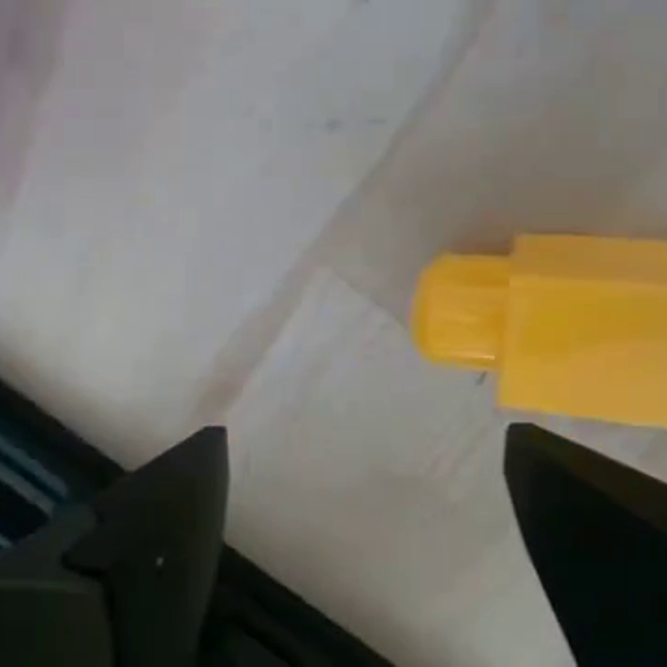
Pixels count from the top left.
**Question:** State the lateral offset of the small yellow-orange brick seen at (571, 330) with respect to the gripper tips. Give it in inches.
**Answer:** right by 1.7 in

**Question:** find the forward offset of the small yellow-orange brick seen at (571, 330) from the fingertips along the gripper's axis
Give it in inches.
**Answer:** about 0.7 in

